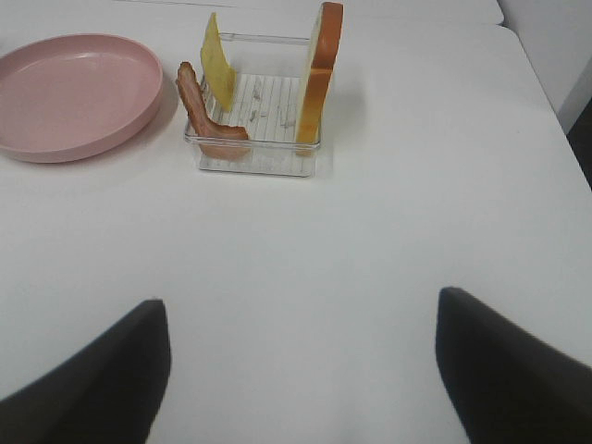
If this photo were rotated 180 degrees, would the brown bacon strip end up right of centre?
yes

If the brown bacon strip gets towed away from the middle of the image, which side goes last, right or left?
right

